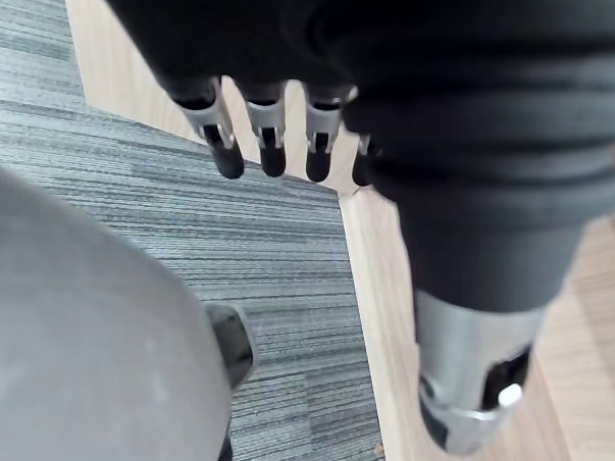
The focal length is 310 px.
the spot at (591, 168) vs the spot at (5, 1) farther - the spot at (5, 1)
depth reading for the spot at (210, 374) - 2.9 in
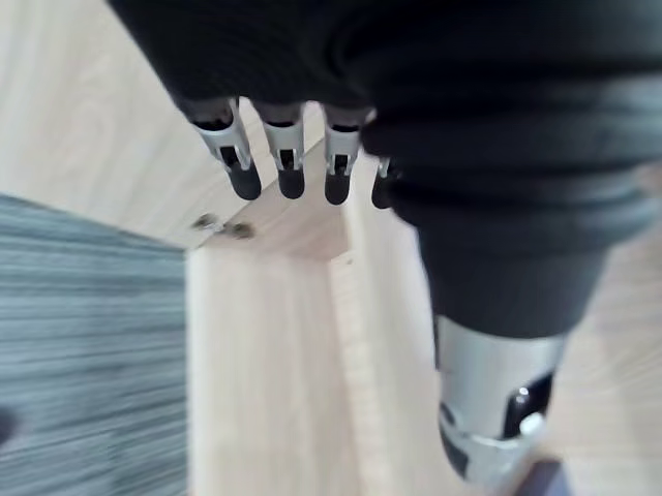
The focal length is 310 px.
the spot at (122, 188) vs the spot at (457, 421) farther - the spot at (122, 188)
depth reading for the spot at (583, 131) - 1.5 in
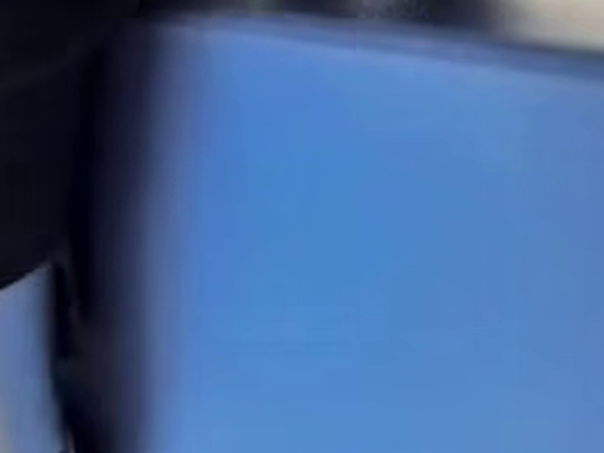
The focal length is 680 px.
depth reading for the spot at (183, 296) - 2.9 in
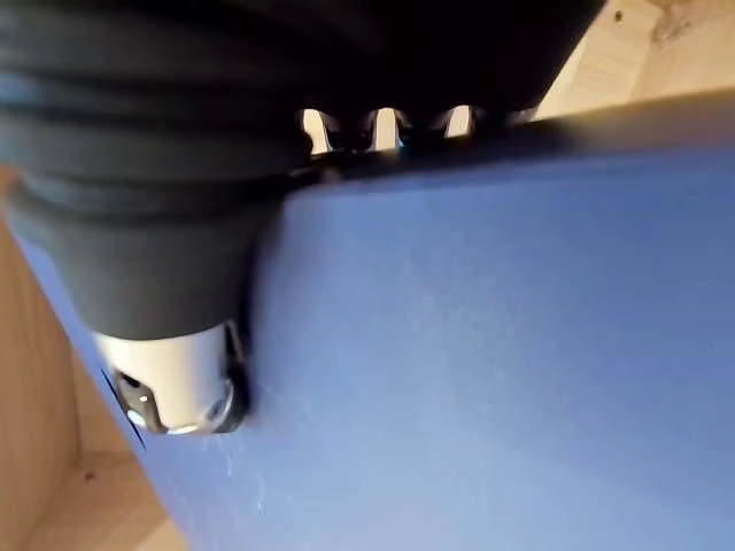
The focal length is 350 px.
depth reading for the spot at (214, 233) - 2.6 in
